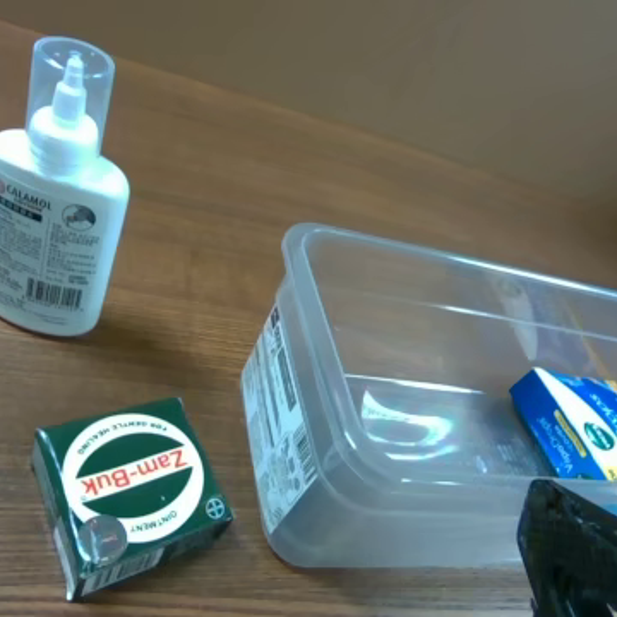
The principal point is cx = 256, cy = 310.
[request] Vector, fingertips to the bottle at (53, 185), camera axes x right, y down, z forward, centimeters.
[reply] [-8.1, -8.4, 12.9]
